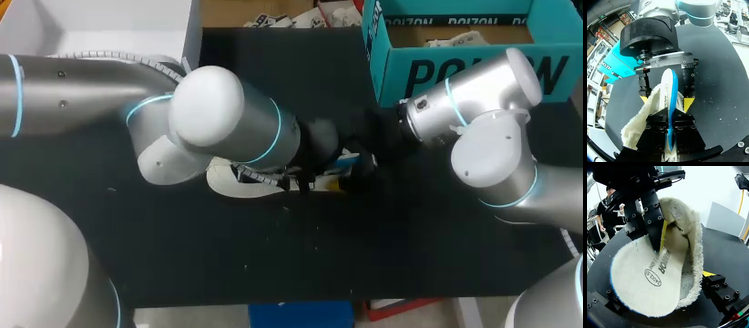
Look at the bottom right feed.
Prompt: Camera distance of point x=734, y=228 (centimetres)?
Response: about 27.4 cm

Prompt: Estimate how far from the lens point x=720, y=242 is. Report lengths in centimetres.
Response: about 22.0 cm

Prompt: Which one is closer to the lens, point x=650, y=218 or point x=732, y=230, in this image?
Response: point x=650, y=218

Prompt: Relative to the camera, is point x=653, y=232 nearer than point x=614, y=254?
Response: yes

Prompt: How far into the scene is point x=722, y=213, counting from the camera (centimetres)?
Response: about 24.2 cm

